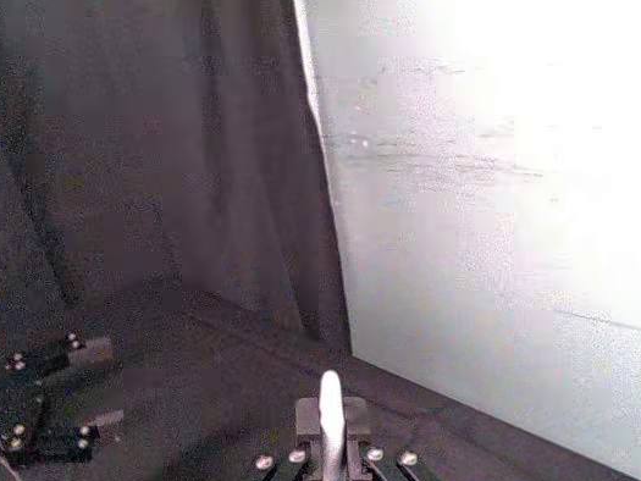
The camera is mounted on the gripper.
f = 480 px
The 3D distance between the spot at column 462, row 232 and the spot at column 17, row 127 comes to 685 millimeters.
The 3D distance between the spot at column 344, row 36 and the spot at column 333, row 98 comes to 105 millimeters.
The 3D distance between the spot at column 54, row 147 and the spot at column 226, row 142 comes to 278 millimeters.
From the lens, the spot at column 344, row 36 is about 775 millimeters away.
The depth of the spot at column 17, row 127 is 682 millimeters.
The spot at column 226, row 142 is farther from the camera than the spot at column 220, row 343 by 239 millimeters.
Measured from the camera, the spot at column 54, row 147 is 719 millimeters away.
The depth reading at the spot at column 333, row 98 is 837 millimeters.
